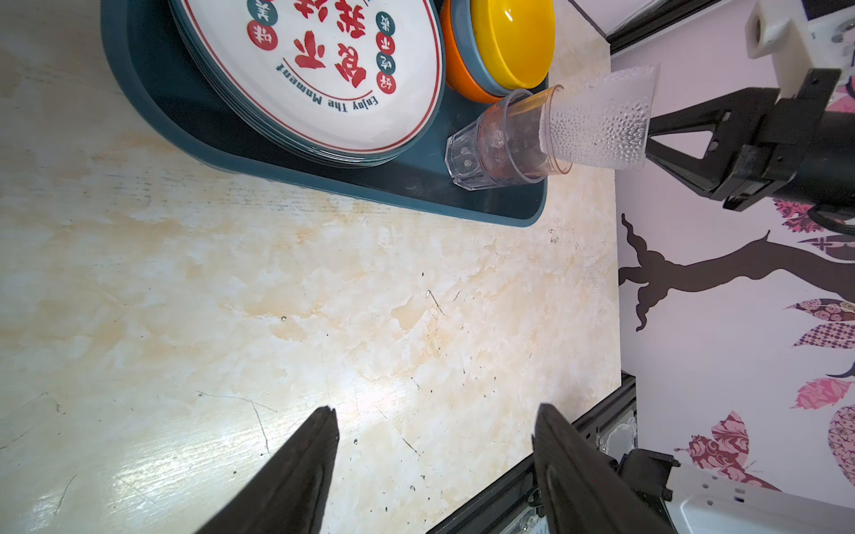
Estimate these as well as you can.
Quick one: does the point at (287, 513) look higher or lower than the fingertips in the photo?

lower

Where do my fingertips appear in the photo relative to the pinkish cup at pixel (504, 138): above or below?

below

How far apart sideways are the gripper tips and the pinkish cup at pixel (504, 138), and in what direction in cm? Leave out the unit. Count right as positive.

+7.1

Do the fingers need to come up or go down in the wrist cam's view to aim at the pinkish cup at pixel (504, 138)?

up

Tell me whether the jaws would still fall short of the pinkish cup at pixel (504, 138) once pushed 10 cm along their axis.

yep

